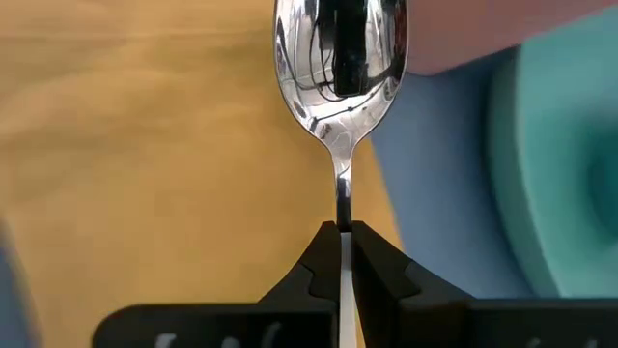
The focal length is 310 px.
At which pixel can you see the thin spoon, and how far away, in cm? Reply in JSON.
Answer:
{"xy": [340, 63], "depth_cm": 9.4}

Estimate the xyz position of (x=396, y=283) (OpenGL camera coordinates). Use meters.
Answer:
(0.017, -0.022, -0.064)

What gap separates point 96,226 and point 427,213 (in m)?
0.134

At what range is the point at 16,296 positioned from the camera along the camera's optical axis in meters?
0.087

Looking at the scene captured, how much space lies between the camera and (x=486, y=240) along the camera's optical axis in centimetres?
16.4

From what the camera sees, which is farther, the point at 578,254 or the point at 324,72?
the point at 578,254

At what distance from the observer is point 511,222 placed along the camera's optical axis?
0.140m

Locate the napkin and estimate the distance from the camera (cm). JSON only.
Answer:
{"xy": [145, 165], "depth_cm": 10.3}

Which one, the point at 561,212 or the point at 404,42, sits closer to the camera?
the point at 404,42

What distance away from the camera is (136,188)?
102mm

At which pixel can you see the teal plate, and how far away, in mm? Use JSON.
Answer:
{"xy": [559, 184], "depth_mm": 189}

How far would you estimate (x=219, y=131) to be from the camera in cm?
11.4

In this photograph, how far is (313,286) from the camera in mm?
63

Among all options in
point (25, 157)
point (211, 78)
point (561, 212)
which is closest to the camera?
point (25, 157)

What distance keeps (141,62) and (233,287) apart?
0.084 meters

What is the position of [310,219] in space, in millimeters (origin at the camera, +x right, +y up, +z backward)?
(0, -17, -125)

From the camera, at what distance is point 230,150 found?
0.376 ft

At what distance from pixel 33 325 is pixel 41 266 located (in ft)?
0.053

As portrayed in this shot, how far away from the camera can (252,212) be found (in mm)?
116

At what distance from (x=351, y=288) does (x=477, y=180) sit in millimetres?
107
